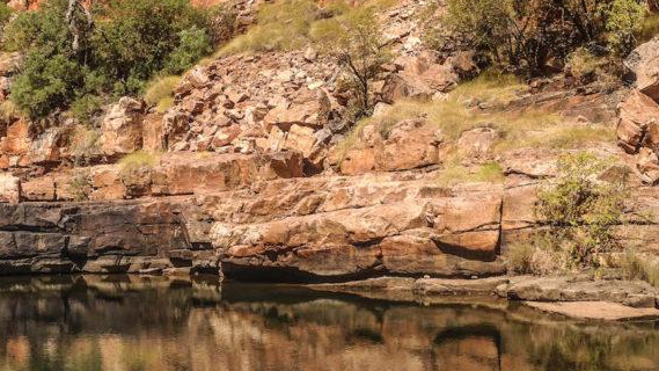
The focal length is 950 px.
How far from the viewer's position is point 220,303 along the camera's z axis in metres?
24.5

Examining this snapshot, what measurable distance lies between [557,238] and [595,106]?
20.8 feet

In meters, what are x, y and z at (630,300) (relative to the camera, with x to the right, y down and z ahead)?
(6.55, 2.50, 20.56)

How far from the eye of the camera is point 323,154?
106 feet

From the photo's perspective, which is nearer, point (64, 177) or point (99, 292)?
point (99, 292)

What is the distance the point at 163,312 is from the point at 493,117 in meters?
11.8

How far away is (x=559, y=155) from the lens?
24293 millimetres

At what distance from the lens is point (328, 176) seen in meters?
28.6

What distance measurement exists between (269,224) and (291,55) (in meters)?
14.2

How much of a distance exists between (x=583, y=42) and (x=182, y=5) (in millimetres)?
22915

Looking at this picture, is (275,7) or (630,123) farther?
(275,7)

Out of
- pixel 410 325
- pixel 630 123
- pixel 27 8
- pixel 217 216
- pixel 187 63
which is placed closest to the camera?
pixel 410 325

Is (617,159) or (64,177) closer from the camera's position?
(617,159)

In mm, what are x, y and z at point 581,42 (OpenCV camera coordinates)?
(8715, -4939, 32506)

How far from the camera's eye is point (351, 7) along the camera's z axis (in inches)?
1715

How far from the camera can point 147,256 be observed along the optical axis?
31570mm

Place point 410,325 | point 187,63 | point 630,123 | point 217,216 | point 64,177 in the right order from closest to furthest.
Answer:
point 410,325 → point 630,123 → point 217,216 → point 64,177 → point 187,63

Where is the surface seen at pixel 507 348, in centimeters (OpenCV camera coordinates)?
(332, 302, 1762)

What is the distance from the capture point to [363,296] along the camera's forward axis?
80.7 feet

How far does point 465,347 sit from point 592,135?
34.6ft

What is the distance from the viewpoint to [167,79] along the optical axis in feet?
145

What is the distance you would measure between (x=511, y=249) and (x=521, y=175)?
7.36ft

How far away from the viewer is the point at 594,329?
19176 millimetres
